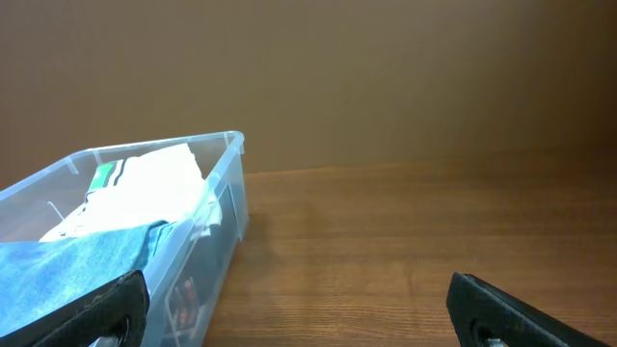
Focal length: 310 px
[INFO] container in view: YES
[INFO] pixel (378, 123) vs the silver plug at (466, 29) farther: not in view
[INFO] pixel (603, 225) depth (from camera): 37.9 centimeters
[INFO] camera distance difference pixel (51, 108) vs pixel (369, 234): 19.7 centimeters
